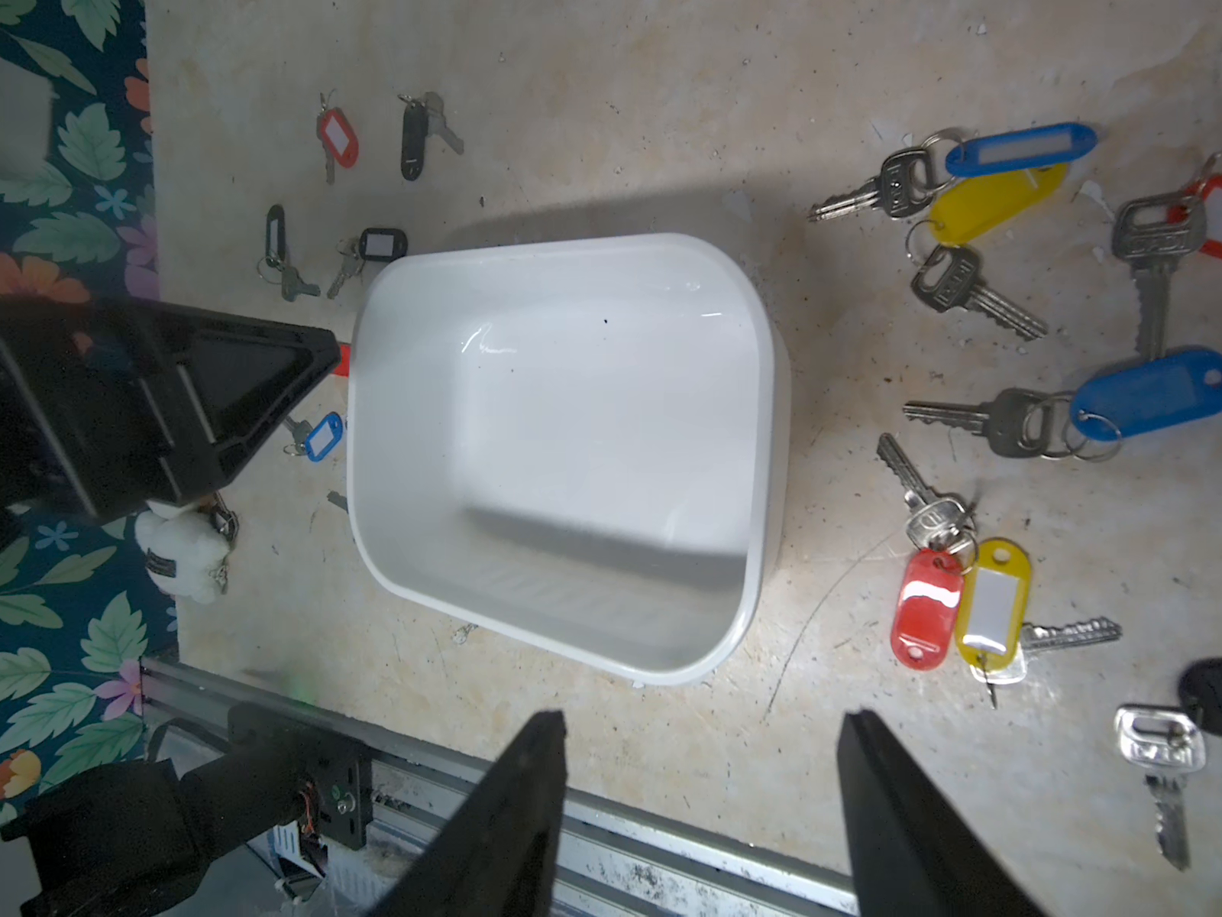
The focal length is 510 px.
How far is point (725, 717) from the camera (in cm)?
25.8
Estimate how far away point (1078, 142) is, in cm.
18.6
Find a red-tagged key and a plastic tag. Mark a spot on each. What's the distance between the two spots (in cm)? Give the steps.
Red-tagged key: pixel (921, 638), depth ≈ 21.4 cm
Plastic tag: pixel (1176, 390), depth ≈ 17.6 cm
Offset in the image plane ≈ 11.5 cm
Depth offset = 21.4 - 17.6 = 3.8 cm
Distance = √(offset in the image plane² + depth offset²) = √(11.5² + 3.8²) = 12.1 cm
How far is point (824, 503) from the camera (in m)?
0.233
